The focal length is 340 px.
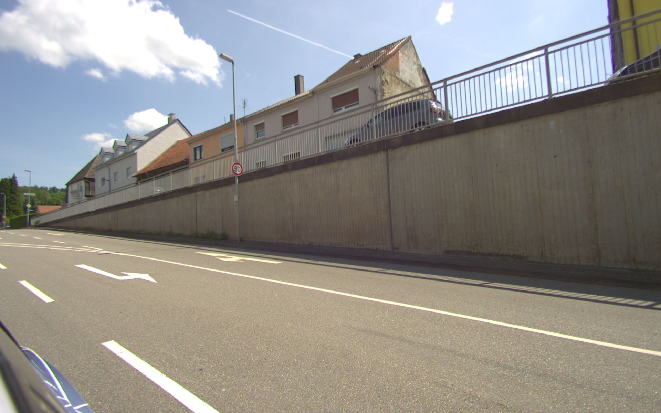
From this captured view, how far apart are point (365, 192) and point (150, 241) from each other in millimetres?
13538

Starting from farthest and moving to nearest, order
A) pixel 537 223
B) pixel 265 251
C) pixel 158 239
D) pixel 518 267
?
pixel 158 239 > pixel 265 251 > pixel 537 223 > pixel 518 267

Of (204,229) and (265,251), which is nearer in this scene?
(265,251)

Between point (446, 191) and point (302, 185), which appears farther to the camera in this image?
point (302, 185)

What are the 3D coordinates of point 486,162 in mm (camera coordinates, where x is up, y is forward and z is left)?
(1071, 8844, -4148)

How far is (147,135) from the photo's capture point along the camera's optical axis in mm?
49606

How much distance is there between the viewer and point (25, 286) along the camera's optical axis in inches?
288

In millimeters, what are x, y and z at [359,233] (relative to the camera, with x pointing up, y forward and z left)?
(-917, 11395, -1134)

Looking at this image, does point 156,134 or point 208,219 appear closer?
point 208,219

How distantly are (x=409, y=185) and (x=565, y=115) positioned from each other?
13.4ft

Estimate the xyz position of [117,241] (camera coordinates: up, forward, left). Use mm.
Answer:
(-1966, 19117, 11567)

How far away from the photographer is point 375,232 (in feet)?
36.1

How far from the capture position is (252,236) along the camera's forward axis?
1519 centimetres

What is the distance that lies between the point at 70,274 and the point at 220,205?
8664mm

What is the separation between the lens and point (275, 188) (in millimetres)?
14222

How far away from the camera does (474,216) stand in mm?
8997

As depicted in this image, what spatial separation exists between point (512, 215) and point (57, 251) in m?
17.2

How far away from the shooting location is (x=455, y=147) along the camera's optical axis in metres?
9.38

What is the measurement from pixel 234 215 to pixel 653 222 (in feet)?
46.7

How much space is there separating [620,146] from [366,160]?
632cm

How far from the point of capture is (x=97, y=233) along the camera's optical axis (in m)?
26.2

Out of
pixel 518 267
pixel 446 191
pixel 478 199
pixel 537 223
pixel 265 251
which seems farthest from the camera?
pixel 265 251

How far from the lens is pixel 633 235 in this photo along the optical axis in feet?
22.9
